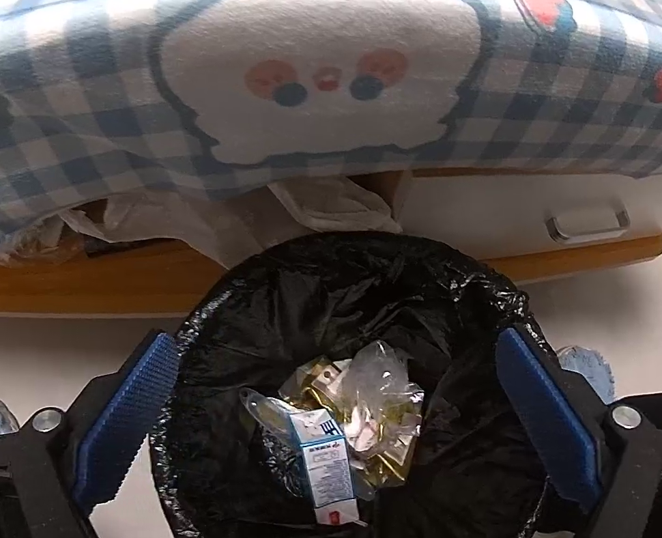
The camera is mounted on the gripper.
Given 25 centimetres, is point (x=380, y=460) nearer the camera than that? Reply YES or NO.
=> NO.
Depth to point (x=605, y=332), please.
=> 55.5 centimetres.
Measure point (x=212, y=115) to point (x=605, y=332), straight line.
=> 65.3 centimetres.
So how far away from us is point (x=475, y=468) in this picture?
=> 32.5 centimetres.
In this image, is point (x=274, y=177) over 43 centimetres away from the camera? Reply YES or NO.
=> NO.
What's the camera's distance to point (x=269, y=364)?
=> 40.0 centimetres.
